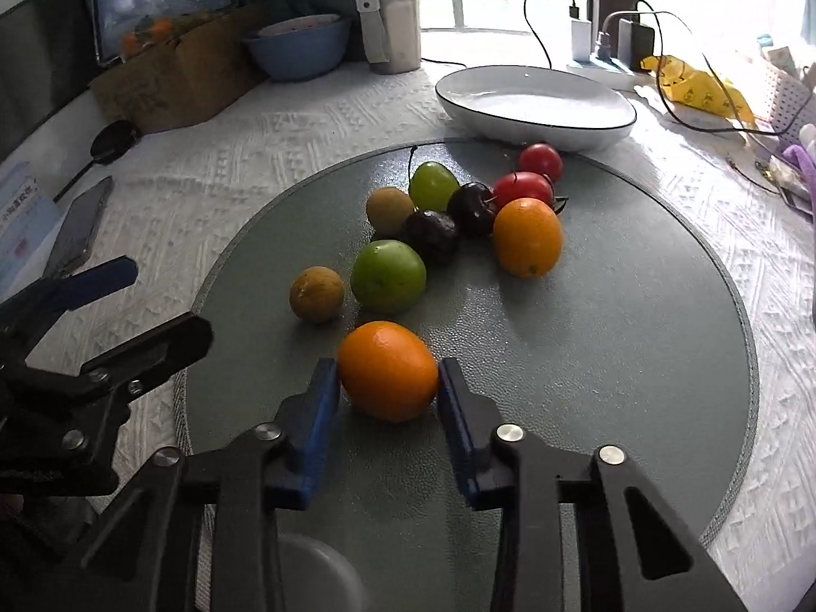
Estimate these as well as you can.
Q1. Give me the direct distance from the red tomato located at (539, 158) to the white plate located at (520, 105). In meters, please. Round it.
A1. That's roughly 0.14 m.

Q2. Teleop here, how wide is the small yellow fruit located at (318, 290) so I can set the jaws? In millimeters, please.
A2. Somewhere near 24 mm.

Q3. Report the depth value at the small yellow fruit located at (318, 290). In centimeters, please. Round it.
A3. Its depth is about 14 cm.

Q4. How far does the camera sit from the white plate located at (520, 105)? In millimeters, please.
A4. Around 280 mm.

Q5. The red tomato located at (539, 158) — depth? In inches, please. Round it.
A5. Estimated at 7 in.

